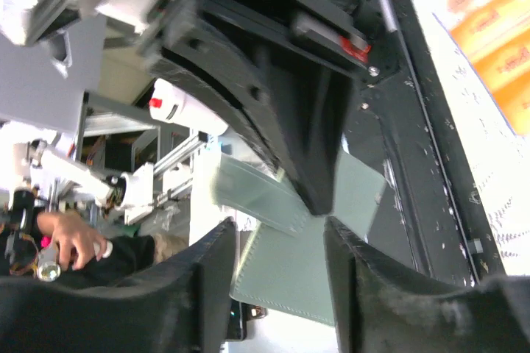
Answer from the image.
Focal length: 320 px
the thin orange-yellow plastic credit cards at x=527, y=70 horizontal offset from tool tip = Right: 26.7 cm
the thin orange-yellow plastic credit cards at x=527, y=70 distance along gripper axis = 23.0 cm
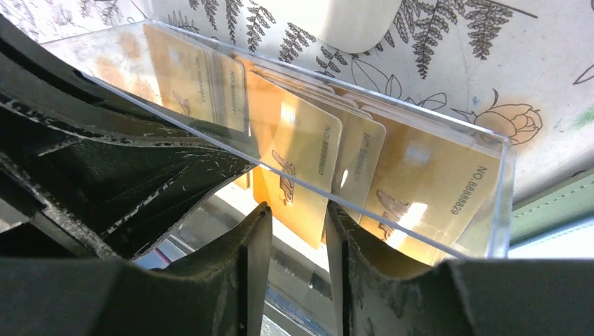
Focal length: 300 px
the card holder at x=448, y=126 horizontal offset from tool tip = Right: 5.6 cm
